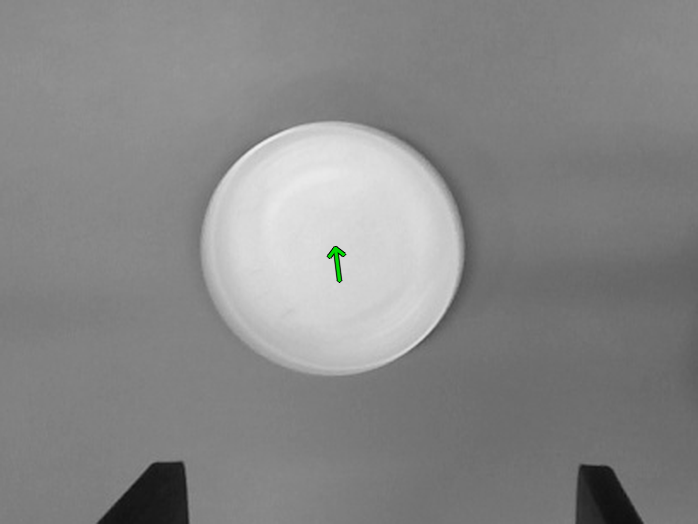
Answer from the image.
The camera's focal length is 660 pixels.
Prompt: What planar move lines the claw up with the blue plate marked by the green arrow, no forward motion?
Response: 0.062 metres left; 0.033 metres up

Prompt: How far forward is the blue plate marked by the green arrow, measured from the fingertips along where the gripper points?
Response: 0.376 metres

